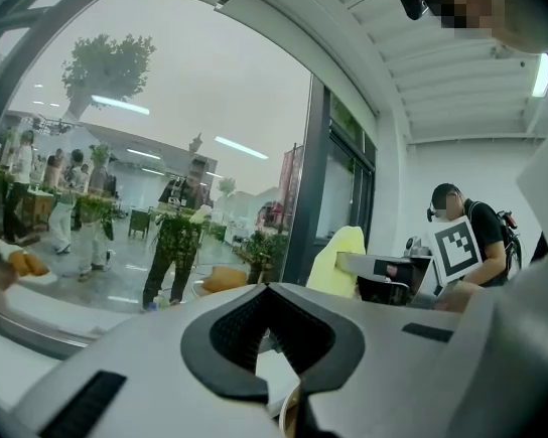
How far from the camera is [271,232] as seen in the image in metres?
0.83

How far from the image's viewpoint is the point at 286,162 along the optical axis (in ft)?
2.82

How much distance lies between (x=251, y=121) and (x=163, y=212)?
644 millimetres

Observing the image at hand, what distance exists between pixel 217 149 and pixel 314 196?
55.4 cm

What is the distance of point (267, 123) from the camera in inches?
30.70

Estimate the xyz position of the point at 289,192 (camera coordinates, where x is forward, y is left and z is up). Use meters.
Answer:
(0.866, -0.091, 0.151)

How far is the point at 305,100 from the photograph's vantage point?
90.2 centimetres

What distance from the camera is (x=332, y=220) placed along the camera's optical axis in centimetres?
108.5

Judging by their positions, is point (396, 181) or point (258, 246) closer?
point (258, 246)

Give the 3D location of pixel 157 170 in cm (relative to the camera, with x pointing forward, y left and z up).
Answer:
(52.7, 49.6, 20.4)

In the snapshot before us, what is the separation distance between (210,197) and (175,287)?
45.1cm

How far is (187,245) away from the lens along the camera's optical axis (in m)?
0.62

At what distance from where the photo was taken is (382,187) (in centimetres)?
131.0

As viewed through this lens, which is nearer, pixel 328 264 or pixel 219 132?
pixel 328 264

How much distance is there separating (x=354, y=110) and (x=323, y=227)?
0.97m

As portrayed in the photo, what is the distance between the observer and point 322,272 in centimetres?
20.3

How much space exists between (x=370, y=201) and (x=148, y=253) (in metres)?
1.72

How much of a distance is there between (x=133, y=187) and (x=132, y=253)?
0.28 m

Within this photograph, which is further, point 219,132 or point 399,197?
point 399,197

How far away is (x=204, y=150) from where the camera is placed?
2.067 feet

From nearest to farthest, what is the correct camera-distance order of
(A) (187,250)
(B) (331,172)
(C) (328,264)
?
(C) (328,264) < (A) (187,250) < (B) (331,172)

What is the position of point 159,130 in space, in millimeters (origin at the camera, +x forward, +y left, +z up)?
(495, 494, 384)

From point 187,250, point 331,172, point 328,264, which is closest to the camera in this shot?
point 328,264
